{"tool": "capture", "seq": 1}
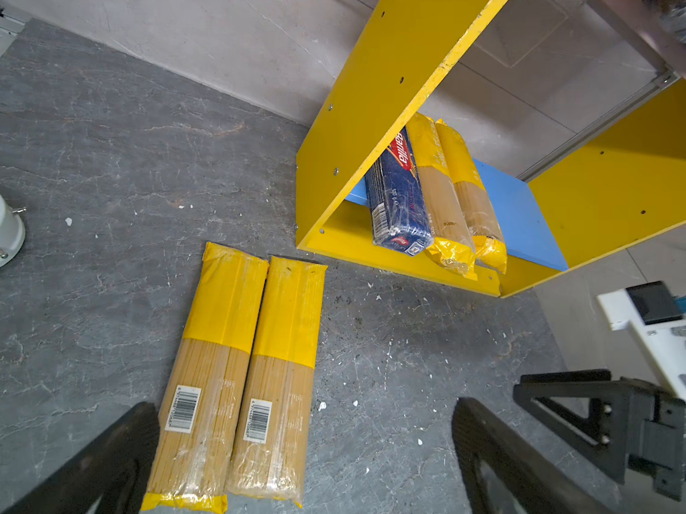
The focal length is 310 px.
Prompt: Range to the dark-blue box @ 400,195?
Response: 371 millimeters.

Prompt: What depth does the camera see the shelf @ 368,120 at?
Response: 358 millimeters.

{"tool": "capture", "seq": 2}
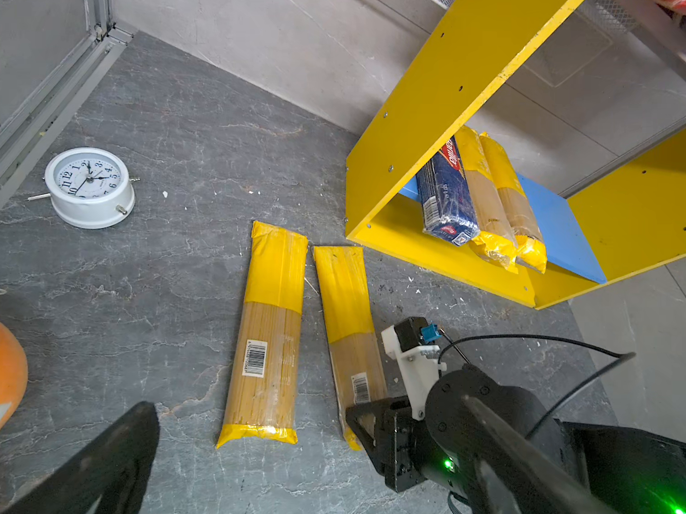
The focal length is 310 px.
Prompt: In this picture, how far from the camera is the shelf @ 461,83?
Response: 374 millimeters.

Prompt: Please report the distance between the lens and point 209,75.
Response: 561 millimeters.

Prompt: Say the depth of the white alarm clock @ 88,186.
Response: 323 millimeters.

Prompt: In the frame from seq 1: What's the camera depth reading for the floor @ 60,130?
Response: 364 millimeters.

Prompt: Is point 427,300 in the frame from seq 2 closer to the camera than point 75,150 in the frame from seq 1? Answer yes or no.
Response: No.

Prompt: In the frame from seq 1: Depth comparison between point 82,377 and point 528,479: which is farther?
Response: Point 82,377.

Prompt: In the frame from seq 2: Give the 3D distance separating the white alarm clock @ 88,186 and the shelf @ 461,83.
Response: 454 millimeters.

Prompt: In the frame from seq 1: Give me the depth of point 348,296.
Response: 504 millimeters.

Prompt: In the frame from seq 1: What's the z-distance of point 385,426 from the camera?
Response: 441 millimeters.

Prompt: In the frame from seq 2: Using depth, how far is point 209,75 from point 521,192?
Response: 608 millimeters.

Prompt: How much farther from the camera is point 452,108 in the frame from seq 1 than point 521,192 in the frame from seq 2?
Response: 149 millimeters.

